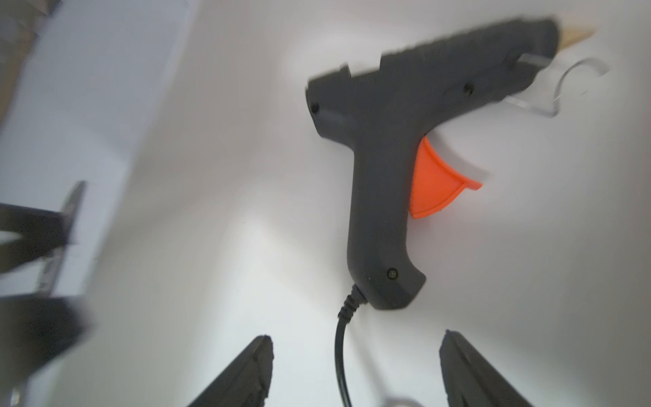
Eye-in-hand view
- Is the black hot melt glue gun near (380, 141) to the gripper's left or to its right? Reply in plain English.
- Right, no doubt.
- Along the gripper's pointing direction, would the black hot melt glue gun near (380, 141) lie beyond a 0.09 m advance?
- No
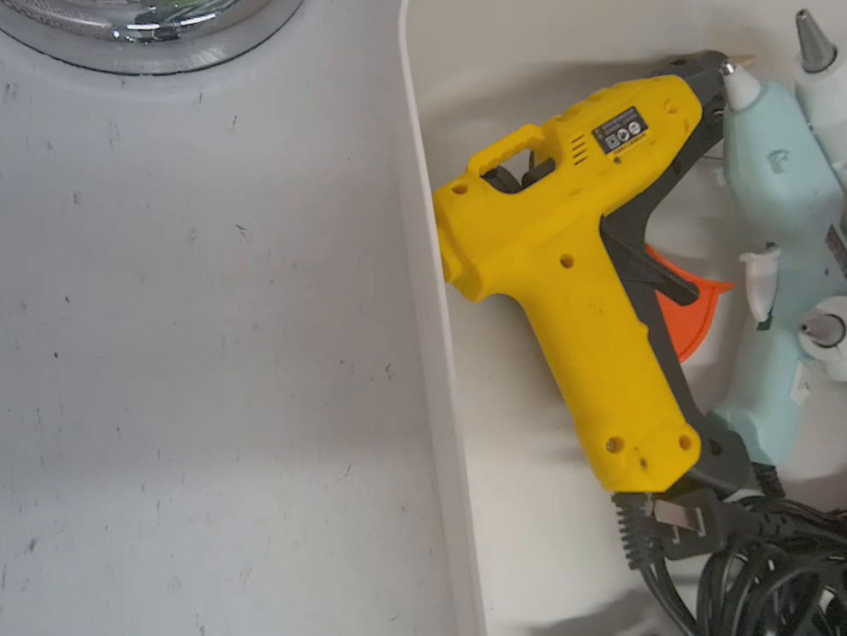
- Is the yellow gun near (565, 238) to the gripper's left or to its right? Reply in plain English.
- Right, no doubt.
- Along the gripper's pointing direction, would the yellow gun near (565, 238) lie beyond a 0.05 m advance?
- Yes
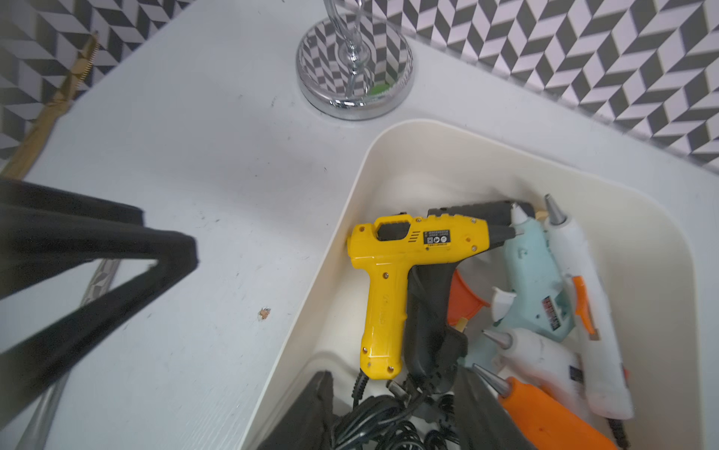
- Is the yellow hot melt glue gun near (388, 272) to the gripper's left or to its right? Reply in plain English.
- Right, no doubt.
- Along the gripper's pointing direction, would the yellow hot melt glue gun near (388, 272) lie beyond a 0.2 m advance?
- No
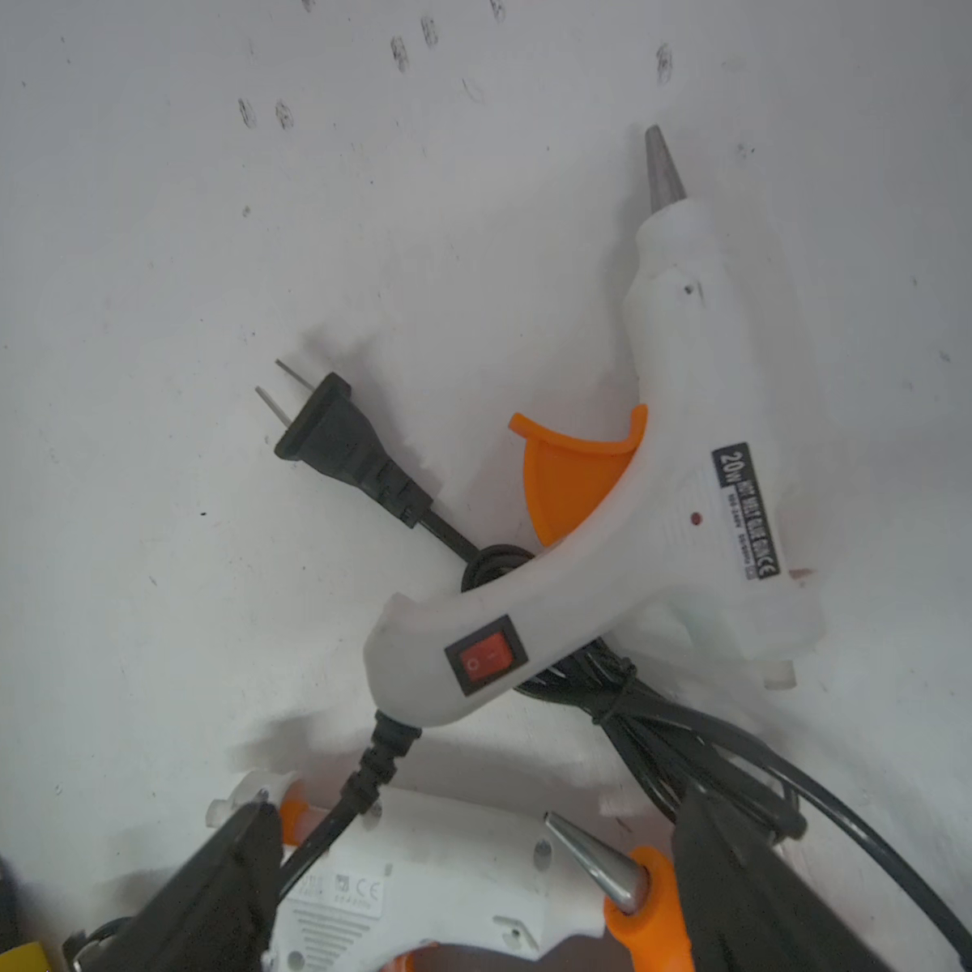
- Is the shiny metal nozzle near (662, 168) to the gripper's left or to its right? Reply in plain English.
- Right, no doubt.
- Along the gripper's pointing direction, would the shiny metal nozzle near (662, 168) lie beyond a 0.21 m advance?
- No
